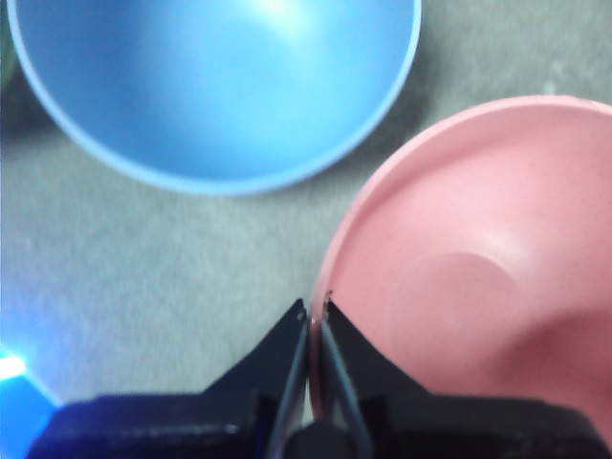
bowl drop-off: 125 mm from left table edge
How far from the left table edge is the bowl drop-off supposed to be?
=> The bowl drop-off is 125 mm from the left table edge.
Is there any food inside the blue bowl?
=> No, the blue bowl looks empty.
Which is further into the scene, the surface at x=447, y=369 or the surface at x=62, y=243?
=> The surface at x=62, y=243
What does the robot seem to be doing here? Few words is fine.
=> Picking up a bowl
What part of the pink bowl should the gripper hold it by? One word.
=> Rim
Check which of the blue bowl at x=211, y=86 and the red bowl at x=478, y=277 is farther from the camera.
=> The blue bowl
